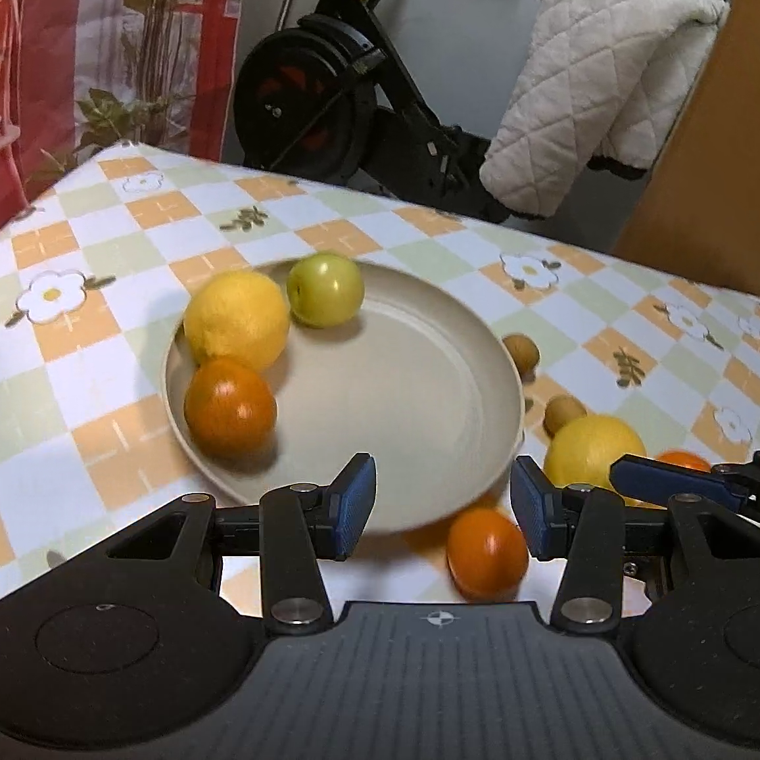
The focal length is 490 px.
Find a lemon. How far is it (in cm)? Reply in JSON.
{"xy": [237, 320], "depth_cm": 22.2}
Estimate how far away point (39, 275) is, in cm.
26.0
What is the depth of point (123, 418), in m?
0.215
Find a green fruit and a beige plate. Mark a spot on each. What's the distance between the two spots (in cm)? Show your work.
Green fruit: at (325, 288), depth ≈ 27.8 cm
Beige plate: at (427, 405), depth ≈ 27.8 cm
Difference in the image plane ≈ 8.9 cm
Depth difference = 27.8 − 27.8 = 0.0 cm
Distance = √(difference in the image plane² + depth difference²) = √(8.9² + 0.0²) = 8.9 cm
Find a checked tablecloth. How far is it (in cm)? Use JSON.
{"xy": [92, 327], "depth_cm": 24.8}
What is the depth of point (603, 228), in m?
1.204
